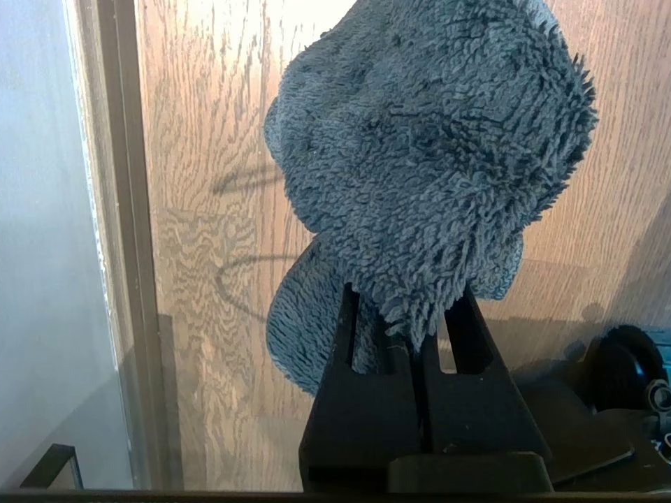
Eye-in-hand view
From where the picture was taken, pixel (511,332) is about 568mm away.
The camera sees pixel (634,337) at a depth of 492mm.
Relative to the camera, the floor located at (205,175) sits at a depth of 503mm.
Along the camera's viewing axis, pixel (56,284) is 404mm out.
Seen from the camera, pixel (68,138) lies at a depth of 394mm.
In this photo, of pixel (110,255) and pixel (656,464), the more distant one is pixel (110,255).
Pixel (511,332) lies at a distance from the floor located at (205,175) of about 415mm.
